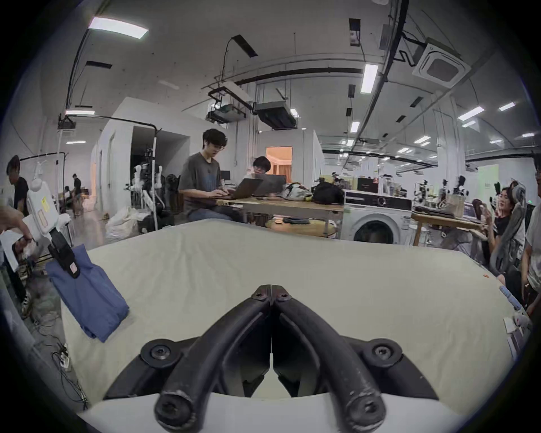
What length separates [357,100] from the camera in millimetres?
5461

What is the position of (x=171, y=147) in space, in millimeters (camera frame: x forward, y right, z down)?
(4430, -3343, -2332)

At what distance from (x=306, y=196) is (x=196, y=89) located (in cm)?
614.2

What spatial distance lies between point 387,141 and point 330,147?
3219 millimetres

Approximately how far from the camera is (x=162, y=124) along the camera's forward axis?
10.724 ft

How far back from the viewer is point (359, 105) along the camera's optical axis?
5783 millimetres

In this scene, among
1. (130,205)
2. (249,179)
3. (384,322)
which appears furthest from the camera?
(130,205)

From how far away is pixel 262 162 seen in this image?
5.921 feet

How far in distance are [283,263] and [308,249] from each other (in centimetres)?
19.9

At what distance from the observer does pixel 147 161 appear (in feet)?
7.26

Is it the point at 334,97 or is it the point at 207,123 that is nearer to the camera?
the point at 207,123

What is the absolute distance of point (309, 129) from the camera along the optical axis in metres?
5.58

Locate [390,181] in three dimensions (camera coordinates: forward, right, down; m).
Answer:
(1.094, 1.022, -0.299)

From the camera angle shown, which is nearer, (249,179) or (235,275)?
(235,275)

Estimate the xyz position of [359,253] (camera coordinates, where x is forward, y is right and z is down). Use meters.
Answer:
(0.696, 0.434, 0.178)

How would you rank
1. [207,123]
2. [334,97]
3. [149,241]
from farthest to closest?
[334,97] > [207,123] > [149,241]

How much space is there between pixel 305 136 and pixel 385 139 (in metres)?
4.75

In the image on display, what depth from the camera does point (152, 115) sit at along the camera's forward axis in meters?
2.91

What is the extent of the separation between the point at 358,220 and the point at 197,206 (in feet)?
4.56

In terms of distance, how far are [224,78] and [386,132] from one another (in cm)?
789.7

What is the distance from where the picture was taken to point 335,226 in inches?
49.68

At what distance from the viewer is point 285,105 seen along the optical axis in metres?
4.41

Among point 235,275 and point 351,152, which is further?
point 351,152
